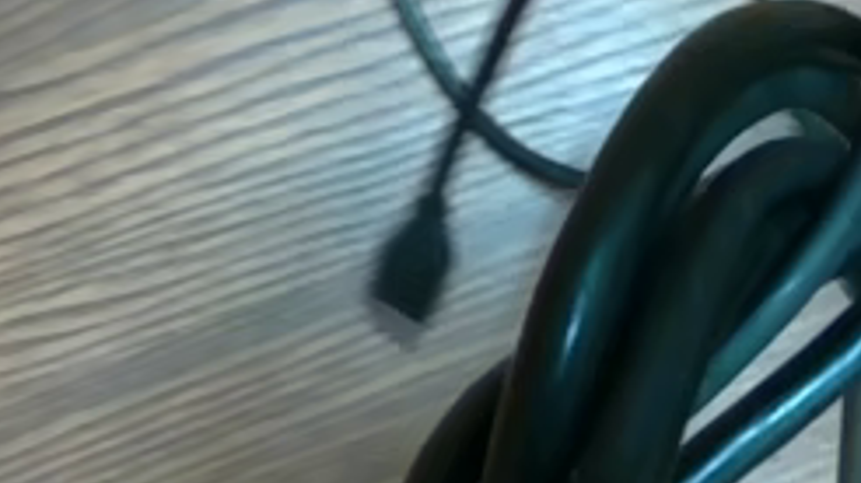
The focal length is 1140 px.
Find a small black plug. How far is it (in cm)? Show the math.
Position in the image: (414, 257)
Edges: (396, 311), (440, 193)
Span in pixels = sqrt((440 - 396)^2 + (311 - 193)^2) = 126 px
True span: about 3.0 cm
Distance = focal length * true span / span in pixels = 1140 * 3.0 / 126 = 27.1 cm
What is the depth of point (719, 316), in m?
0.087
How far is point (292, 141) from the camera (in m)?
0.274
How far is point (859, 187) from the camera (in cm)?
9.4
